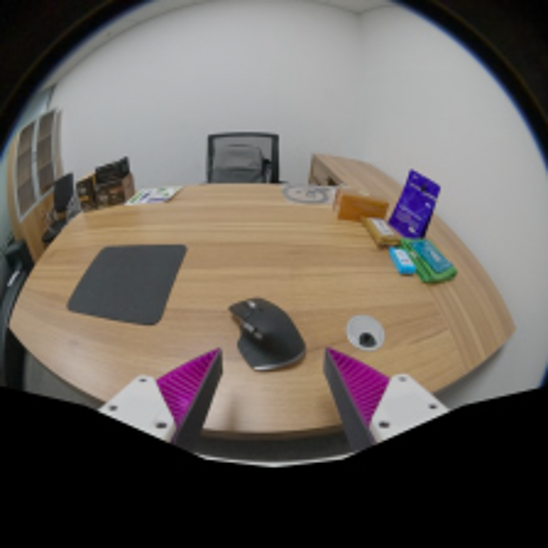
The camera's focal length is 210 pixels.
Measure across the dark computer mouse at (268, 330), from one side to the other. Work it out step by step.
Physical size: about 8.0 cm
Edge pixels: (238, 346), (291, 319)
Apparent size = sqrt((291 - 238)^2 + (346 - 319)^2) = 59 px
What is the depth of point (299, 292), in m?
0.363
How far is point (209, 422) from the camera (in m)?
0.198
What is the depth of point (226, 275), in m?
0.381
